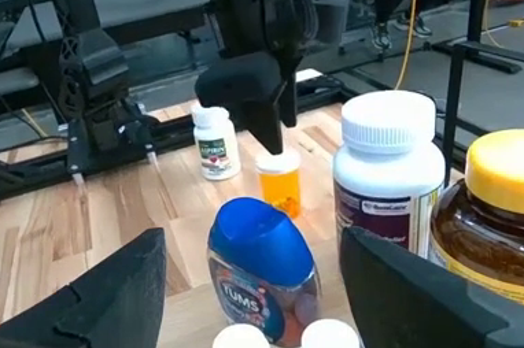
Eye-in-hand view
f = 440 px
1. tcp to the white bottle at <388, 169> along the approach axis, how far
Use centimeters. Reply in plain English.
In the pointing direction, the distance still to close between the jaws and the white bottle at <388, 169> is 13.1 centimetres.
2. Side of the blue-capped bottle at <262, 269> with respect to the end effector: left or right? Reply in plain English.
Compared with the jaws, the blue-capped bottle at <262, 269> is off to the right.
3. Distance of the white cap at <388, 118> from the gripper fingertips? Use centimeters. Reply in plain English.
The distance separating the white cap at <388, 118> from the fingertips is 16.0 centimetres.
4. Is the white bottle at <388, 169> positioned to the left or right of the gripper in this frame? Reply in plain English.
The side of the gripper that the white bottle at <388, 169> is on is the right.
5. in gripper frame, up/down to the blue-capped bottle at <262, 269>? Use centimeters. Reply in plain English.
To bring the jaws onto the blue-capped bottle at <262, 269> vertically in the wrist view, the gripper should travel 7.4 centimetres down.
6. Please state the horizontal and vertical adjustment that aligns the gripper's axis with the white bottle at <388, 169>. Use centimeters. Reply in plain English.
The alignment correction needed for the white bottle at <388, 169> in the gripper's own frame is 8.2 centimetres right and 2.9 centimetres down.
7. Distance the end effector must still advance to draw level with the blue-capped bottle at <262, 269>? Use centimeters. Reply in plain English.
Moving straight along its axis, the tool tip reaches the level of the blue-capped bottle at <262, 269> after 10.3 centimetres.
